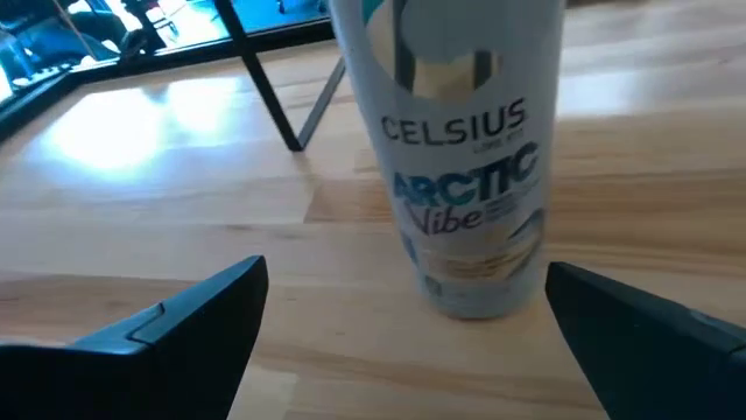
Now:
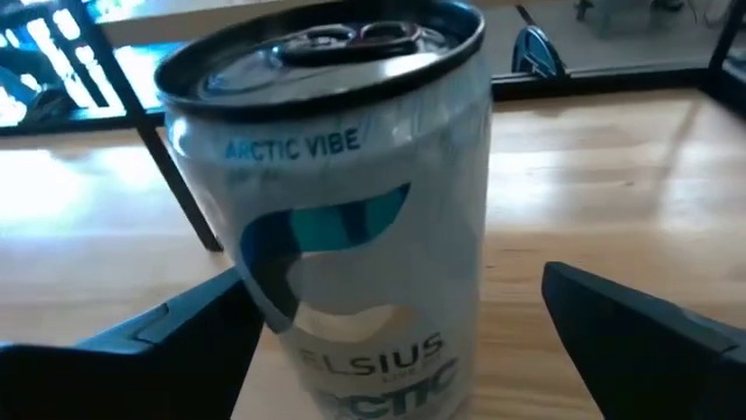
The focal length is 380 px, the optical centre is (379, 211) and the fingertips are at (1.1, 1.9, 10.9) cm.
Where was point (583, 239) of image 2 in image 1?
[667, 118]
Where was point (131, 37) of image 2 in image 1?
out of view
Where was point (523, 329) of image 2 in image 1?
[593, 197]
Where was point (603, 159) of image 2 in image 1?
[695, 40]
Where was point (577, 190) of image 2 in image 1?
[663, 73]
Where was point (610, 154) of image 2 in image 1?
[703, 34]
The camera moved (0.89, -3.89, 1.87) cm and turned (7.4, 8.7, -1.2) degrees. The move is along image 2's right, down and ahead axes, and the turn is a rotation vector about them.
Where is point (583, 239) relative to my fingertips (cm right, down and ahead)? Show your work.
Match in image 1: (667, 118)
Lens distortion: small
With the camera's turn undone = (667, 118) rotated by (-7.4, -8.7, 1.2) degrees = (581, 180)
Disparity in y = 180 - 239 = -59 px
Pixels from centre = 180 - 211 = -31 px
Depth = (focal length · move down - pixels from centre · move ahead) / disparity = (380 · (-3.89) - (-31) · 1.87) / (-59) = (-1478.2 - (-57.97)) / (-59) = -1420.23 / (-59) = 24.1 cm
Right of the camera = (x - centre x) · depth / focal length = (583 - 379) · 24.1 / 380 = 12.9 cm
Down from the camera = (y - centre y) · depth / focal length = (239 - 211) · 24.1 / 380 = 1.8 cm
From the fingertips = (right, down, depth) - fingertips = (12.9, 1.8, 24.1) - (1.1, 1.9, 10.9) = (11.8, -0.1, 13.2) cm
Between the fingers? no
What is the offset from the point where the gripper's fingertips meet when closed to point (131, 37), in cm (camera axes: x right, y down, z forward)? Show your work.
Match in image 1: out of view, so can't triangulate
Depth ≈ 17.6 cm
Right of the camera ≈ -11.7 cm
Down from the camera ≈ -8.1 cm
From the fingertips = (right, down, depth) - fingertips = (-11.7, -8.1, 17.6) - (1.1, 1.9, 10.9) = (-12.8, -10.0, 6.7) cm
Between the fingers? no
